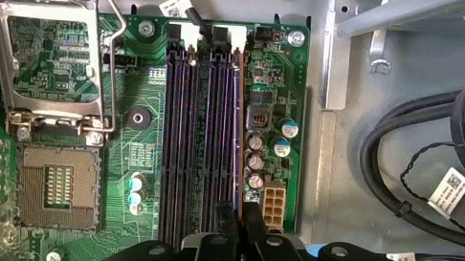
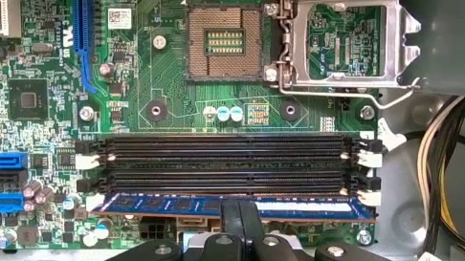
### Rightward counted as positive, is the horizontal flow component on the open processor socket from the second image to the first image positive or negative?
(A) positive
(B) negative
B

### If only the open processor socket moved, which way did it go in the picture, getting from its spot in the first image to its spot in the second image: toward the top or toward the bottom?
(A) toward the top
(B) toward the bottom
A

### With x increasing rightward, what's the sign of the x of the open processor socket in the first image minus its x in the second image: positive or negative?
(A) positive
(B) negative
B

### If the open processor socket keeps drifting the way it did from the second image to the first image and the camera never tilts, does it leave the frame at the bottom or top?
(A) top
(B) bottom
B

